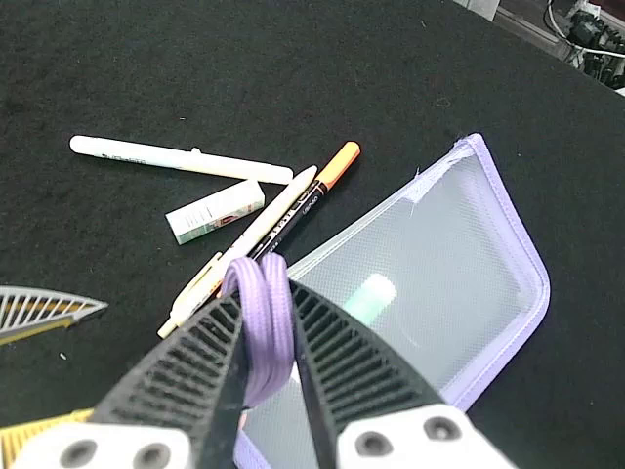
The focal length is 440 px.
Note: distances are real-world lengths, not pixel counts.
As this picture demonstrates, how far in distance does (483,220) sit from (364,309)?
0.105 metres

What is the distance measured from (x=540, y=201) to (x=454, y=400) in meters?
0.151

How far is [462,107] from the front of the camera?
0.334 meters

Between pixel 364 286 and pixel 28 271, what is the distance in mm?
204

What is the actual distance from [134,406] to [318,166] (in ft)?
0.777

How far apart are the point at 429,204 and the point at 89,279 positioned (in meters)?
0.222

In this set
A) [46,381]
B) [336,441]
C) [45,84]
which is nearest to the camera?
[336,441]

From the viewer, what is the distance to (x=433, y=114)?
0.330 m

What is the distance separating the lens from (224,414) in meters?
0.094

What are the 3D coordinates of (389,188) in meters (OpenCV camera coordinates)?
(0.056, -0.029, 0.305)

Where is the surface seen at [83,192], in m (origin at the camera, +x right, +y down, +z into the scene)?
(-0.144, -0.024, 0.286)

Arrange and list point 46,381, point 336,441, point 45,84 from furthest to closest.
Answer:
point 45,84 > point 46,381 > point 336,441

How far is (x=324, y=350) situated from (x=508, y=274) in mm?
224

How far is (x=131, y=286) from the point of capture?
0.877ft

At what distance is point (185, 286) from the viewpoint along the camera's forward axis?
0.270 m

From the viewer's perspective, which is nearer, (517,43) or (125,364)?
(125,364)

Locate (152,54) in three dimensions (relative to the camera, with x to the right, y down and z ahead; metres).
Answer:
(-0.116, -0.132, 0.334)

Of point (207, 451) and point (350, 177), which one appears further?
point (350, 177)

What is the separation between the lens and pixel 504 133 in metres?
0.329

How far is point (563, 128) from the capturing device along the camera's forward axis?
334 millimetres

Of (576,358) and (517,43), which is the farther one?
(517,43)

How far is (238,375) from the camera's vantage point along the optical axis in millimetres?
108

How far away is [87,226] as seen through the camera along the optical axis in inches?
10.98
